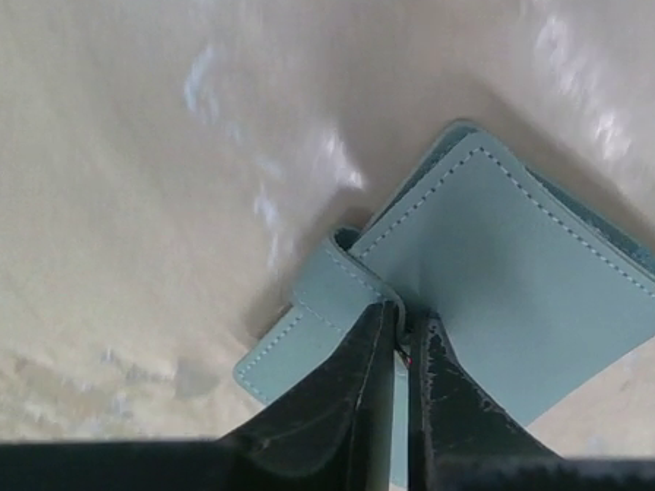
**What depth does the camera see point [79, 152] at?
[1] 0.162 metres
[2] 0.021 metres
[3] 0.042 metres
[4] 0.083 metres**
1

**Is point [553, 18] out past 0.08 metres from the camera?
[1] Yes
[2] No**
1

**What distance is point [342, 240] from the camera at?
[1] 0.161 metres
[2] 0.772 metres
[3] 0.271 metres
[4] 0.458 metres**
1

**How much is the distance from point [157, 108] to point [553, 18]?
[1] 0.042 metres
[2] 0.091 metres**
2

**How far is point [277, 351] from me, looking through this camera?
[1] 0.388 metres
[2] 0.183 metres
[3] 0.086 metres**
2

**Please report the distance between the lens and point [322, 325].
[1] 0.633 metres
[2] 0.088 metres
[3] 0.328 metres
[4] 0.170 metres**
4

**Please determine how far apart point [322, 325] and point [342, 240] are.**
0.025 metres

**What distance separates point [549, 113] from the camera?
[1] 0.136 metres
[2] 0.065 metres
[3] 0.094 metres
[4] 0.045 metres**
1

